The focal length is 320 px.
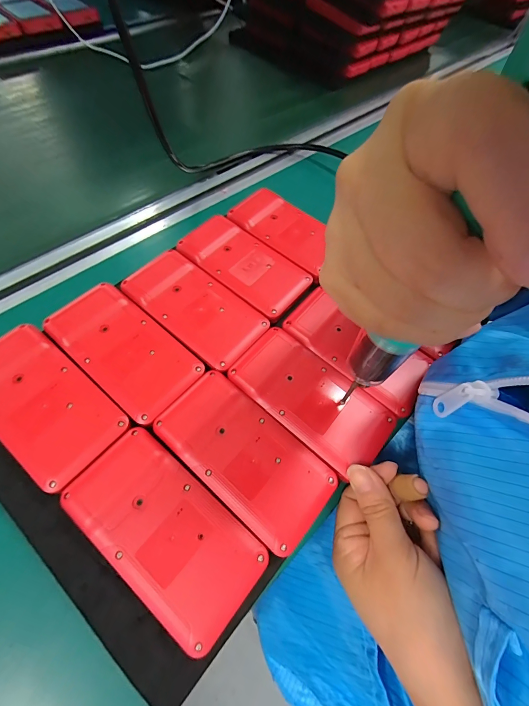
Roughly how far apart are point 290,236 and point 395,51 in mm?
580

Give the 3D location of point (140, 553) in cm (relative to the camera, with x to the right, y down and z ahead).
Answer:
(-7.1, 11.4, 18.2)

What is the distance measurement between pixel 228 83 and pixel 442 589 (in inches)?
32.66

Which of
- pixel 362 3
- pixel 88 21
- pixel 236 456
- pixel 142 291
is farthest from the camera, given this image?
pixel 88 21

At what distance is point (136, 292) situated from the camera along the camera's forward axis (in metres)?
0.264

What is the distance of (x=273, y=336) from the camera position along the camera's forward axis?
0.254 meters

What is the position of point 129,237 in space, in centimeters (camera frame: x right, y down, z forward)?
(-14.1, -12.0, 33.0)

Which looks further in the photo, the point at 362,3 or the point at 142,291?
the point at 362,3

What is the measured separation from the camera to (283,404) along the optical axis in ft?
0.756

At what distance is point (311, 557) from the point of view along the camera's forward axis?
26.1cm

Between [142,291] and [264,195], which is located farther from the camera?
[264,195]

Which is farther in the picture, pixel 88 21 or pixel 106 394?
pixel 88 21

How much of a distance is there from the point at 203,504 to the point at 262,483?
39 millimetres

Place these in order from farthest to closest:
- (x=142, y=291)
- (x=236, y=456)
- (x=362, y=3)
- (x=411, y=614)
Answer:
(x=362, y=3)
(x=142, y=291)
(x=236, y=456)
(x=411, y=614)

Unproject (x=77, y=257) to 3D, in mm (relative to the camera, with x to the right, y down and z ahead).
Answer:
(-185, -94, 314)

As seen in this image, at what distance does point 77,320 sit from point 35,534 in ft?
0.478

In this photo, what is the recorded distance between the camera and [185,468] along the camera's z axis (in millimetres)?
206

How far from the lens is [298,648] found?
248 millimetres

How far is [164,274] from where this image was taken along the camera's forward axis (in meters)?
0.275

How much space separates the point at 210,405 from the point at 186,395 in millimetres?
19

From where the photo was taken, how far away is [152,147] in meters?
0.615

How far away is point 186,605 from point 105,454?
0.099 metres

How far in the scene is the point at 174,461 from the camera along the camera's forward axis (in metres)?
0.208
